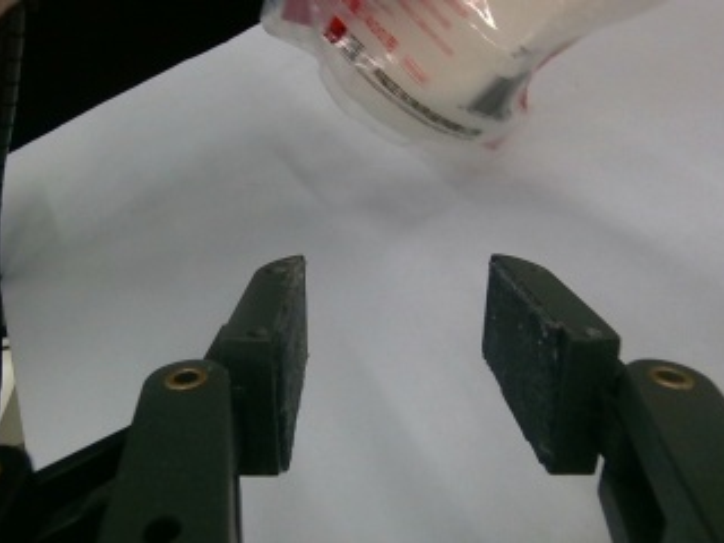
Question: What distance is the pouch at 446,69 from the camera at?
(a) 8.7 centimetres (b) 17.5 centimetres
Answer: (b)

Question: Please report the distance between the lens and the surface at 89,428.
(a) 40.9 centimetres (b) 75.1 centimetres (c) 22.3 centimetres (d) 137.7 centimetres
Answer: (c)

Question: Could you check which is nearer to the camera, the surface at 383,274 or the surface at 288,335?
(a) the surface at 288,335 (b) the surface at 383,274
Answer: (a)

Question: quick q: the surface at 292,53 farther from cam than the surface at 458,279?
(a) Yes (b) No
Answer: (a)

Question: Work out how far the surface at 170,329 is from the camera's viewpoint.
(a) 12.5 centimetres (b) 6.3 centimetres (c) 3.2 centimetres (d) 24.6 centimetres
Answer: (d)

